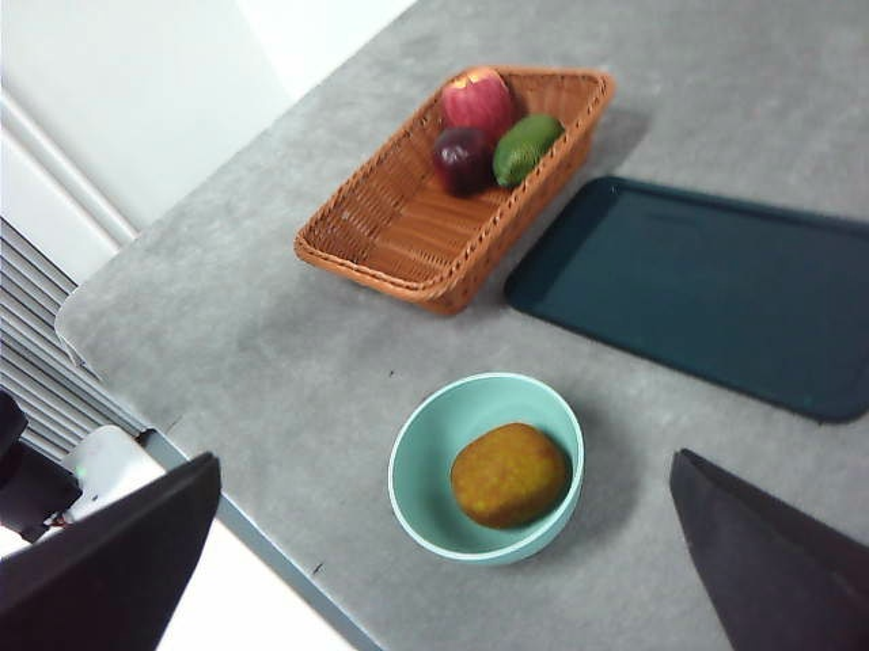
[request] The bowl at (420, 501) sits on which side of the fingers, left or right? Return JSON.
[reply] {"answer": "left"}
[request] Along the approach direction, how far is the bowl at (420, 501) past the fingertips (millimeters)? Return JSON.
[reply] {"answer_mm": 214}
